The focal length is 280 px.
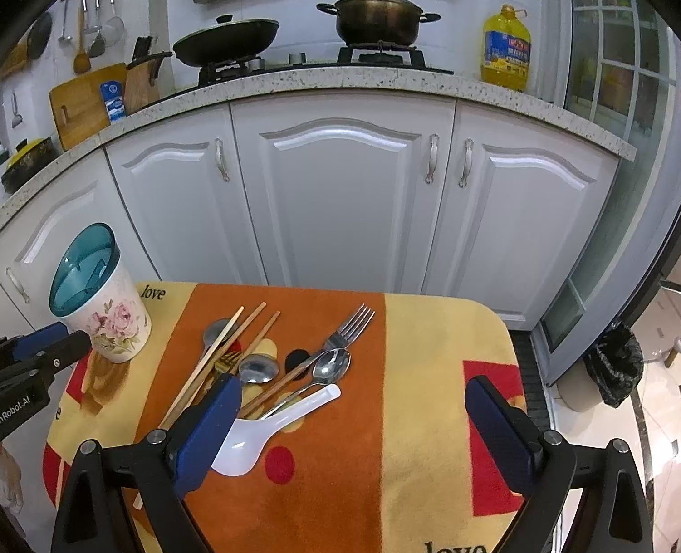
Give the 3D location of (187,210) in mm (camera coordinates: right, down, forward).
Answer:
(-413, -186, 662)

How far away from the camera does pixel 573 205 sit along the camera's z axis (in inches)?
18.92

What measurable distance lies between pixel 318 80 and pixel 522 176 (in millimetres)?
448

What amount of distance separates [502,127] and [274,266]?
66.0 centimetres

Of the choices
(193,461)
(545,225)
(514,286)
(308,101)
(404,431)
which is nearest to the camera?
(193,461)

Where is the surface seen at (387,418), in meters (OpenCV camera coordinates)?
(0.042, 0.128, 0.227)

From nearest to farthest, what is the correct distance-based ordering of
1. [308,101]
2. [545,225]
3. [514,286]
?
1. [308,101]
2. [545,225]
3. [514,286]

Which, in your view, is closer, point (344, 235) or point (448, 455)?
point (448, 455)

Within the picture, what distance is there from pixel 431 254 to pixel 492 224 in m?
0.17

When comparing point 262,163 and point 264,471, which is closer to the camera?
point 264,471

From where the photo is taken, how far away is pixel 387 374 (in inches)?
10.27

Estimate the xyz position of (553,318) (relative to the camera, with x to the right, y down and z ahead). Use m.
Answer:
(0.718, 0.127, 0.738)

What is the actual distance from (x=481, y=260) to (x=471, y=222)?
122mm

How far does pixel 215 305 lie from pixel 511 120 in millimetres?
601

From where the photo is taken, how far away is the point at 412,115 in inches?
17.62

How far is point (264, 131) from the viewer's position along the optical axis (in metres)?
0.51

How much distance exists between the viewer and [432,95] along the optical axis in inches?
16.21

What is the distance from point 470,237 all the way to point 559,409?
664 mm

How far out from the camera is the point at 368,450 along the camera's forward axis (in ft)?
0.68

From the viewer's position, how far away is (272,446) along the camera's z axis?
0.21 metres

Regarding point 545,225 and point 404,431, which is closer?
point 404,431

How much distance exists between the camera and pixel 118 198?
2.073ft

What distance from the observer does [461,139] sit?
0.46 meters
